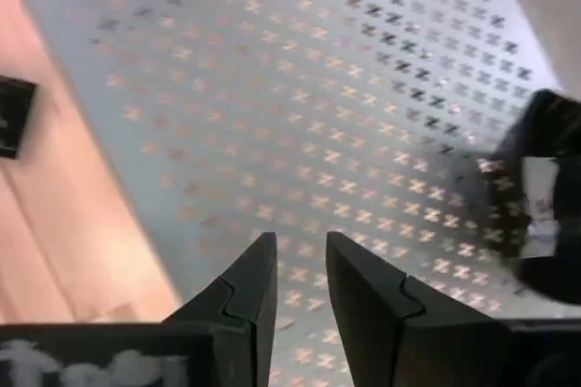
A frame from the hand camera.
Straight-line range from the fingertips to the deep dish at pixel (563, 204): 118 mm.
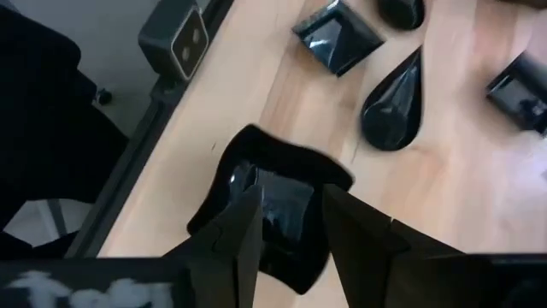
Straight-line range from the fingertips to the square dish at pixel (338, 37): 193 mm.
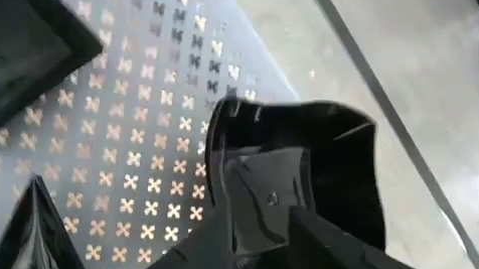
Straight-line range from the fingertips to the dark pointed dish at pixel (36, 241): 79 mm.
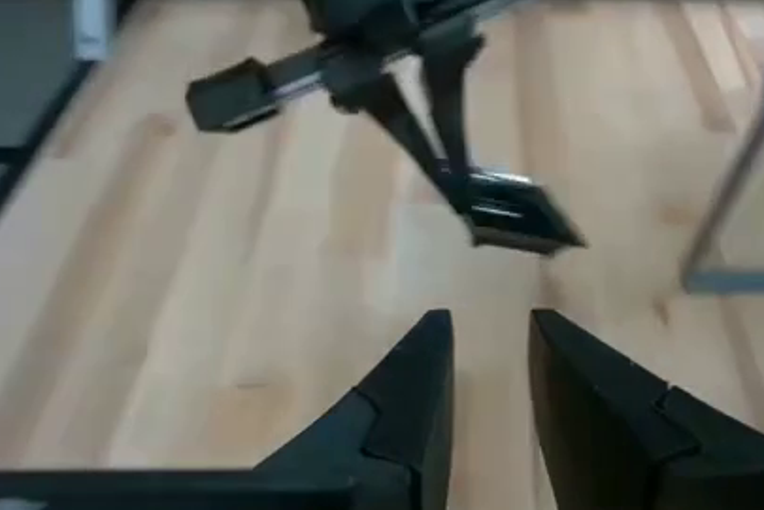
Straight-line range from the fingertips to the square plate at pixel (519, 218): 181 mm.
